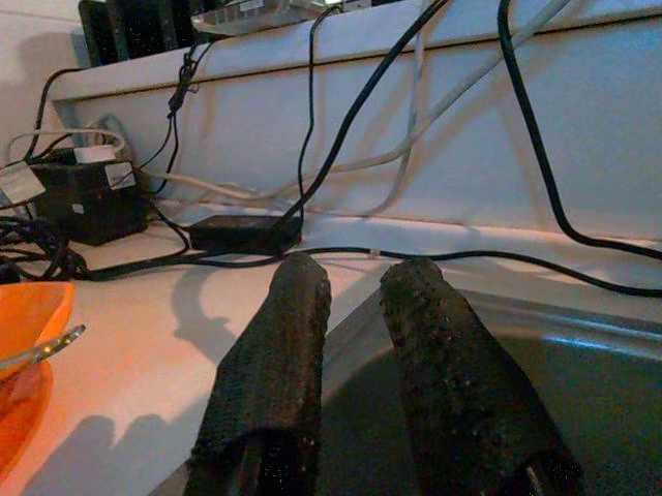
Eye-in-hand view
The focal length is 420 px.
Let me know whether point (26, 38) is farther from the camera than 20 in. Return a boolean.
true
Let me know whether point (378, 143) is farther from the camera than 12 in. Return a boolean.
true
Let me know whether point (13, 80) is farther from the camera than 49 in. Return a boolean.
false
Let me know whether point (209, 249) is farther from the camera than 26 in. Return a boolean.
false
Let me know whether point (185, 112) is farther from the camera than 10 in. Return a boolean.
true
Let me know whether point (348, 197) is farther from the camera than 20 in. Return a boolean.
false
